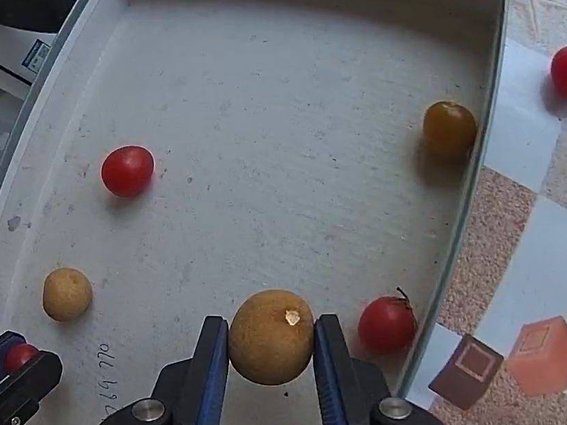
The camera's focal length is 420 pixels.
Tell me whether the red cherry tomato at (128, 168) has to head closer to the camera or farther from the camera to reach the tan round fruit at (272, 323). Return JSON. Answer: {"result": "closer"}
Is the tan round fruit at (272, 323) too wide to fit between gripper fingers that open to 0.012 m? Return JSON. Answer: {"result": true}
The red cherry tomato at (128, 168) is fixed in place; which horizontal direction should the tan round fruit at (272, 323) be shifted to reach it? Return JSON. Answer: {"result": "left"}
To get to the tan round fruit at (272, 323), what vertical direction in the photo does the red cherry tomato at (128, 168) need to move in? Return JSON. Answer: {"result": "down"}
